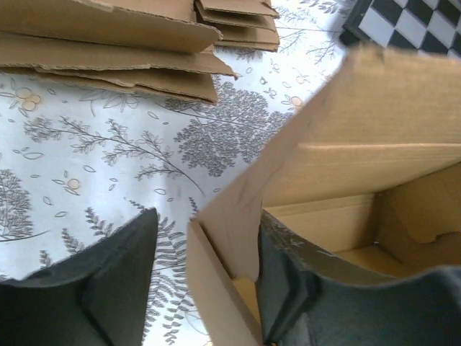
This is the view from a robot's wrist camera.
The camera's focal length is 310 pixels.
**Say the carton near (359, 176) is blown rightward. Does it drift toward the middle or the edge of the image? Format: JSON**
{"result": "the edge"}

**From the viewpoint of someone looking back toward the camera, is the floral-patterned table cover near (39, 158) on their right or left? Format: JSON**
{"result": "right"}

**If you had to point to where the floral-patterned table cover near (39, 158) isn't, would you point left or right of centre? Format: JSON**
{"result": "right"}

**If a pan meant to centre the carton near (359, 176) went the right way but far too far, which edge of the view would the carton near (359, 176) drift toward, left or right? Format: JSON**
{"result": "left"}

